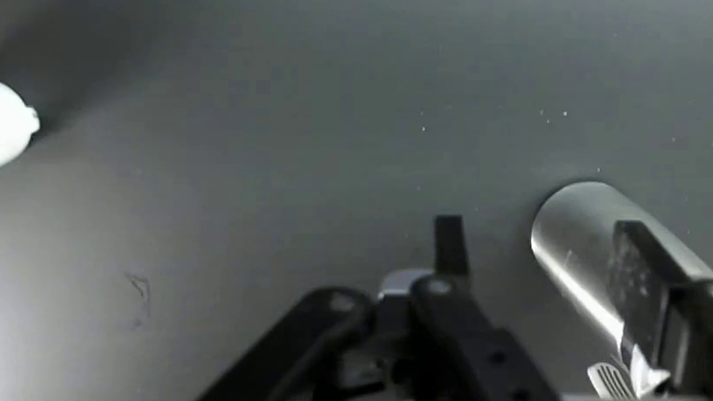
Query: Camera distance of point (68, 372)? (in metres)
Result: 0.615
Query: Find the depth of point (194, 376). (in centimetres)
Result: 61.4
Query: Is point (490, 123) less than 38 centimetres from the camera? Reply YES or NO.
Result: NO.
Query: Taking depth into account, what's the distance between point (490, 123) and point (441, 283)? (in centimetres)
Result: 43.3
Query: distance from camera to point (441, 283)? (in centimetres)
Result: 12.6
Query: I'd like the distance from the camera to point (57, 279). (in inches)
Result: 23.2
